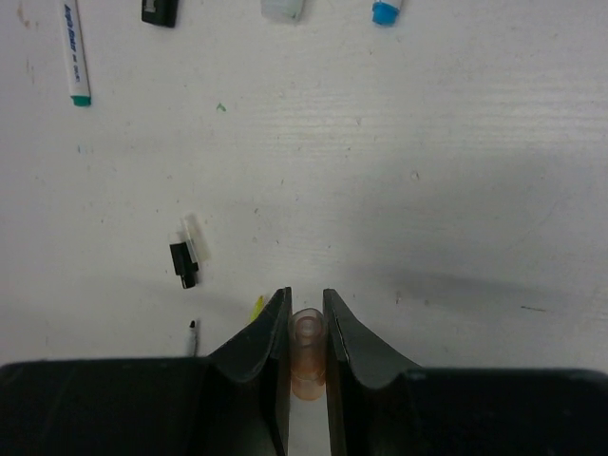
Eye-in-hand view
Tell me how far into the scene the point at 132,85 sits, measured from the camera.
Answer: approximately 270 millimeters
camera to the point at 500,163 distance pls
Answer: approximately 168 millimeters
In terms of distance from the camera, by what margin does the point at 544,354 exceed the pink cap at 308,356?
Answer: approximately 53 millimeters
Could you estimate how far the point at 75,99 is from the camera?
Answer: approximately 288 millimeters
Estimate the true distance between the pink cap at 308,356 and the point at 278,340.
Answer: approximately 32 millimeters
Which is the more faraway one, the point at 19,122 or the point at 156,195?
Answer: the point at 19,122
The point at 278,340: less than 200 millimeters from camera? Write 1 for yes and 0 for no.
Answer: 1
